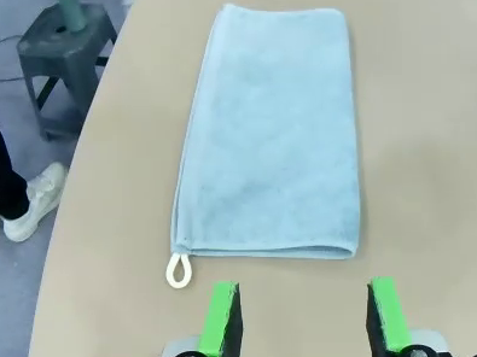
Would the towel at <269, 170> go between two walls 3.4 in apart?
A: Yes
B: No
B
